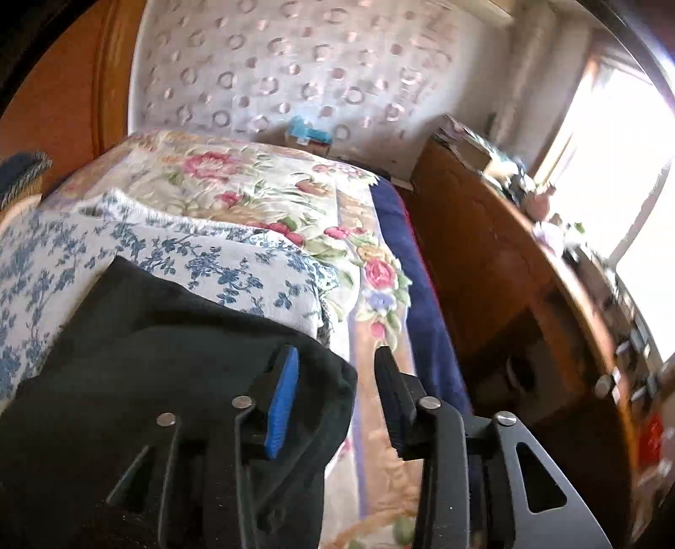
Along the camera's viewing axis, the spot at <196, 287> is 229 millimetres out.
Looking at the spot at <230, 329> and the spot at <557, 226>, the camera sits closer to the spot at <230, 329>.
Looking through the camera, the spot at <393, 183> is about 1837 millimetres away.
